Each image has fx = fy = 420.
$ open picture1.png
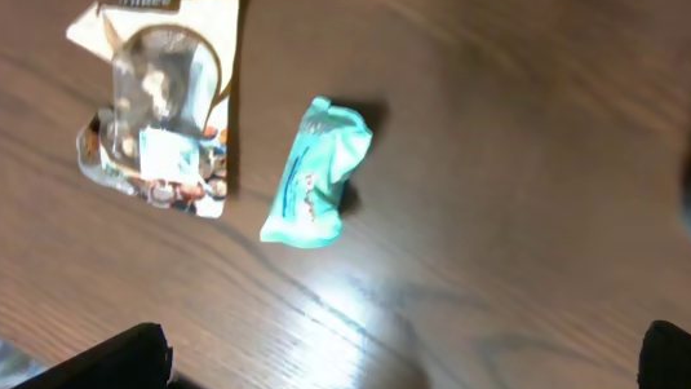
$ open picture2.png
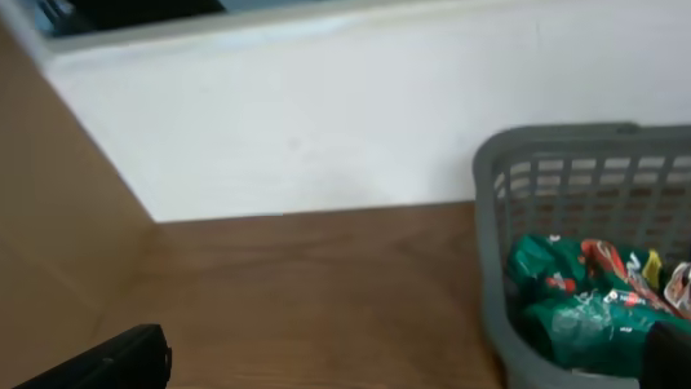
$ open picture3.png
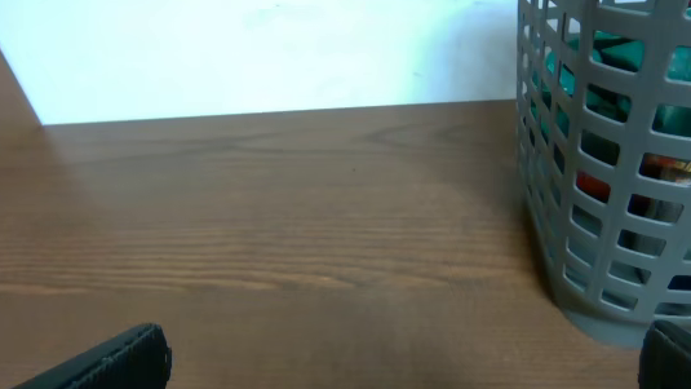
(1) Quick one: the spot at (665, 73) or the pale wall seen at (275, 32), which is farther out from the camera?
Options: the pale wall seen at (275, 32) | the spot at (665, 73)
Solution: the pale wall seen at (275, 32)
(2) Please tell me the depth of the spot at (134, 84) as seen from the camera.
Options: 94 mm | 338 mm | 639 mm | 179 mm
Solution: 639 mm
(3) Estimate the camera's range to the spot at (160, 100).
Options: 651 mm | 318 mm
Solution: 651 mm
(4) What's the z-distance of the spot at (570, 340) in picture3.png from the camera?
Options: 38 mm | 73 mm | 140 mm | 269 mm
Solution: 269 mm
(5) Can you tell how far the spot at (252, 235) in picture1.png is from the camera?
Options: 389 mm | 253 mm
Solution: 389 mm
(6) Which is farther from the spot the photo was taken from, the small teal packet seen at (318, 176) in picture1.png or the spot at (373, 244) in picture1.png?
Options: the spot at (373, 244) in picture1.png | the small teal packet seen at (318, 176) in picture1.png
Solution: the spot at (373, 244) in picture1.png
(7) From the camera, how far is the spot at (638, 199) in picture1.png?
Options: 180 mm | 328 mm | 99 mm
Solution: 328 mm
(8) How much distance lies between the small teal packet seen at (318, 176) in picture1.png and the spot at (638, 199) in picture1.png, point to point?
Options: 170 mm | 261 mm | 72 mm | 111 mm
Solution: 261 mm
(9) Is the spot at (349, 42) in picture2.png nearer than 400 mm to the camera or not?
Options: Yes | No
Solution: No
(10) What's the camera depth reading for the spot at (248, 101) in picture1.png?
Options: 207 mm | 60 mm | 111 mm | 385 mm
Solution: 385 mm
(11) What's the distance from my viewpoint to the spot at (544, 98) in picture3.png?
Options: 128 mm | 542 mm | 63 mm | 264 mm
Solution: 264 mm
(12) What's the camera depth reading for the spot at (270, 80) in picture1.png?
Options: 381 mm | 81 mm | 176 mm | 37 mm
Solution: 381 mm
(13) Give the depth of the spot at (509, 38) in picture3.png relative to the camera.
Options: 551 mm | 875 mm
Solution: 551 mm
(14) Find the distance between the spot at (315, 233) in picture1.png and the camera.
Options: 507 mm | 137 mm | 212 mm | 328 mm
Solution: 328 mm
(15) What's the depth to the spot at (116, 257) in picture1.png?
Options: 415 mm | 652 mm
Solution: 415 mm
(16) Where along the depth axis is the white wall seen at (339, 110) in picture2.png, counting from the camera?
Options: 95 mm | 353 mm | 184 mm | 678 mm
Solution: 678 mm
